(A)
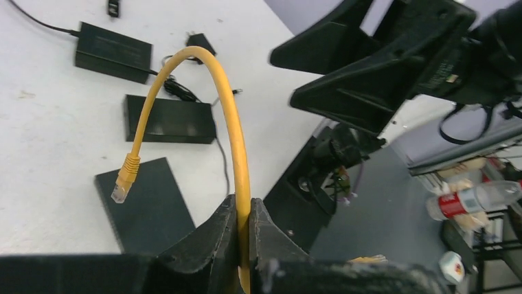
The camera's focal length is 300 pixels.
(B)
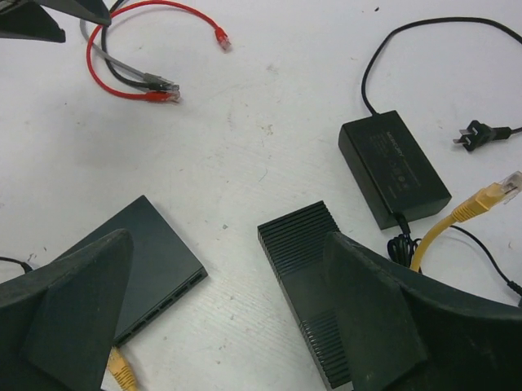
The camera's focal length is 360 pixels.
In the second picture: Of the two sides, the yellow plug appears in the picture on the right.
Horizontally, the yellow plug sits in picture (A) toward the left.
